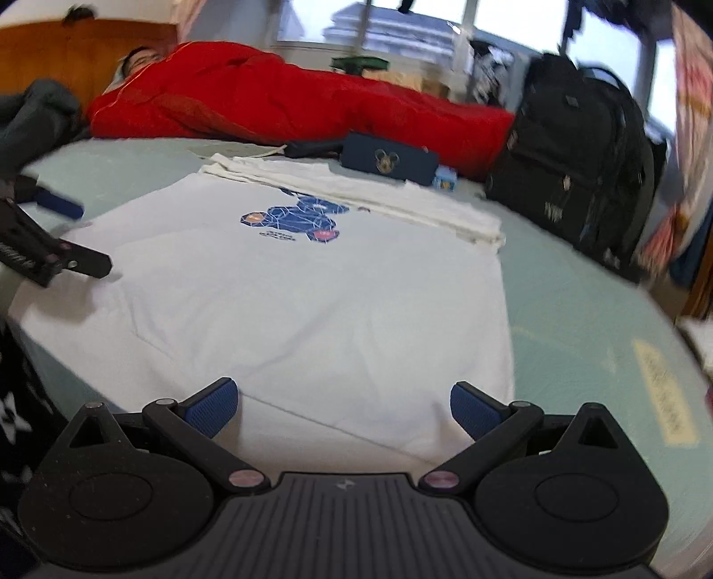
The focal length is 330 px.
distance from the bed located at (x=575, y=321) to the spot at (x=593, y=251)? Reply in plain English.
approx 389 millimeters
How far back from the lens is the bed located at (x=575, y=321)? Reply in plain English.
Close to 289 millimeters.
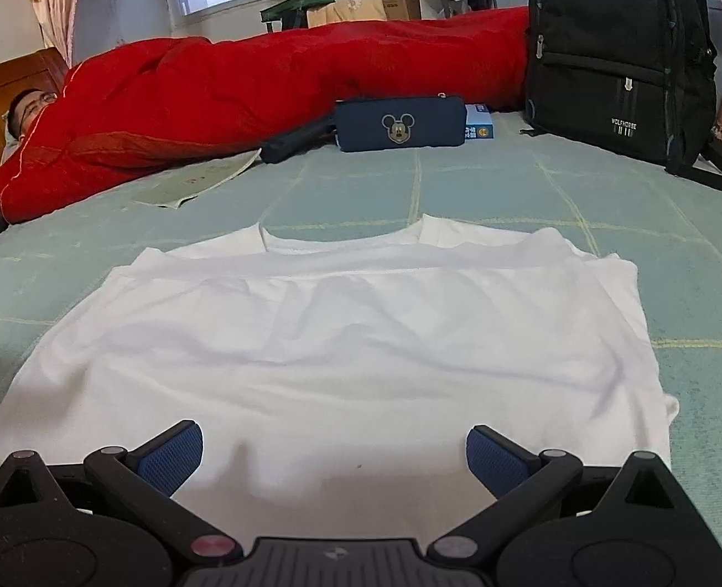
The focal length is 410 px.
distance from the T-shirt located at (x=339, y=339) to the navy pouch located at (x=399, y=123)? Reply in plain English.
approx 461 millimeters
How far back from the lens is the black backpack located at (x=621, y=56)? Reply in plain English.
Close to 472 millimeters.
